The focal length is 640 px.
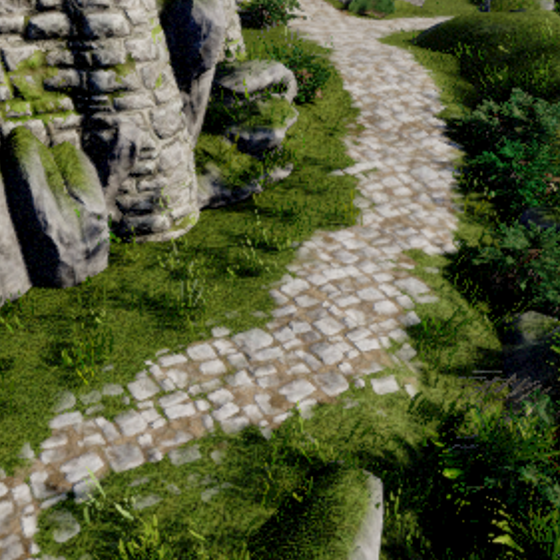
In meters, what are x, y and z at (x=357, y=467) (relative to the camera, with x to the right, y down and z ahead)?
(0.75, 1.96, 6.90)

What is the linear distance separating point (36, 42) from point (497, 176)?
9206 millimetres

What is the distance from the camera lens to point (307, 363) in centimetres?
840

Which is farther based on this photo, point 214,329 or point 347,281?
point 347,281

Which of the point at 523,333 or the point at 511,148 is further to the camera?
the point at 511,148

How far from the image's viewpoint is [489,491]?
765cm

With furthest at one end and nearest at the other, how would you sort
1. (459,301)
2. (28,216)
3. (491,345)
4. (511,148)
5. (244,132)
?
(511,148)
(244,132)
(459,301)
(491,345)
(28,216)

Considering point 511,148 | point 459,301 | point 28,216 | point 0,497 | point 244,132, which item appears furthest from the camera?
point 511,148

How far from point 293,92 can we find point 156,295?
690 centimetres

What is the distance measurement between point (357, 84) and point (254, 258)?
778 cm

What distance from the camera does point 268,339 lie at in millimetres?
8757

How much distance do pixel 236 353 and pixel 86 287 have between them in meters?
2.53

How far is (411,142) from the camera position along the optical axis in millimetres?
14352

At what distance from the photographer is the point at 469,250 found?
1148 cm

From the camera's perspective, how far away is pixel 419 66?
17871 millimetres

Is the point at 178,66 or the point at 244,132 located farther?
the point at 244,132

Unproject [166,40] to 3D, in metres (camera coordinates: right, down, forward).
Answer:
(-1.90, -3.89, 10.22)

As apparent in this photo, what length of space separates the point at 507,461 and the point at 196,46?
7204mm

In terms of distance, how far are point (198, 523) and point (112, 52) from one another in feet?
21.7

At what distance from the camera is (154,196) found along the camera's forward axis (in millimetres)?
10102

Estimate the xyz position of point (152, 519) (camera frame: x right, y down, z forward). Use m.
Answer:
(-1.30, 2.37, 6.18)

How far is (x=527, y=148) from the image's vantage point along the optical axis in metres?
13.8

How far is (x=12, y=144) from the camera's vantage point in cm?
873
